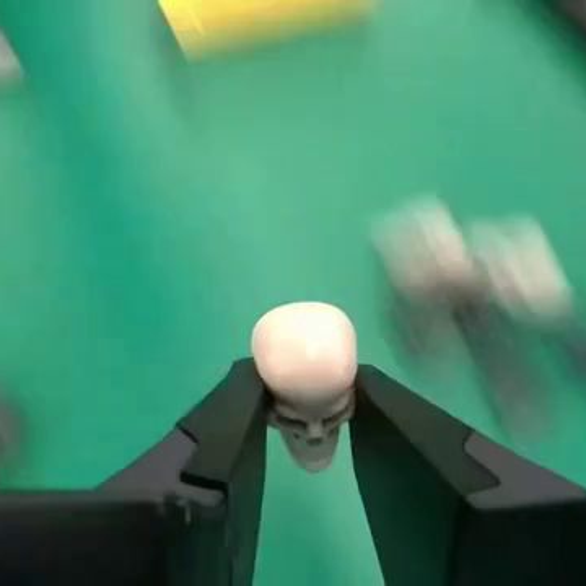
The range from the camera to the small cream skull is 91 millimetres.
Width-wise, the small cream skull comes in at 15 millimetres.
